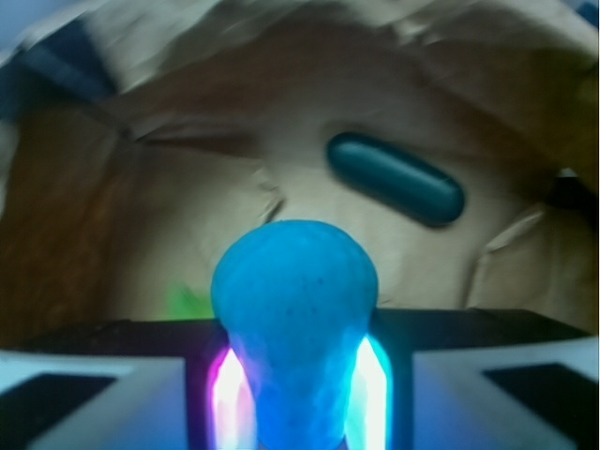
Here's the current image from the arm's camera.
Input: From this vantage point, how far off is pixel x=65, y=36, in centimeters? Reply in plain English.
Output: Pixel x=65, y=36 sits about 7.9 cm away.
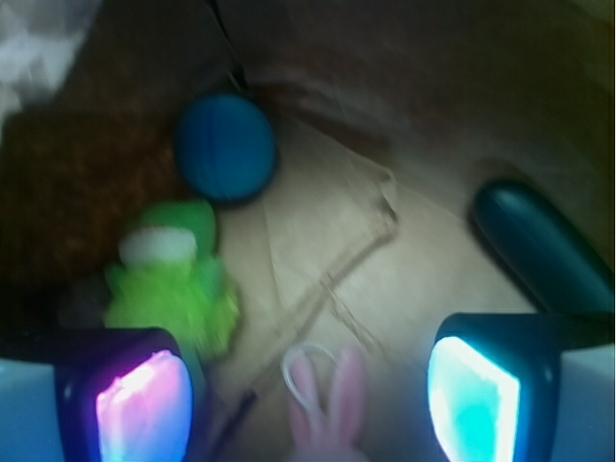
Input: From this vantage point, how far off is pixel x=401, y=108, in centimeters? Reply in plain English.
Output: Pixel x=401, y=108 sits about 12.7 cm away.
